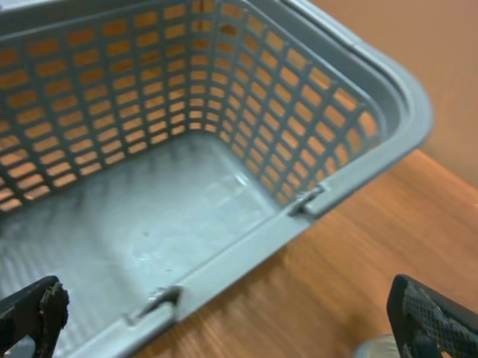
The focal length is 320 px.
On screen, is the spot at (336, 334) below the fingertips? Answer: Yes
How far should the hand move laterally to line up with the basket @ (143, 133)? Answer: Left by 11.9 cm
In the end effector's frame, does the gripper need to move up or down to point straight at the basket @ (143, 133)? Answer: Down
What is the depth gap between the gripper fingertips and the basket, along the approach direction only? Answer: 37.2 cm
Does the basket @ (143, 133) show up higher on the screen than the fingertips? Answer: Yes
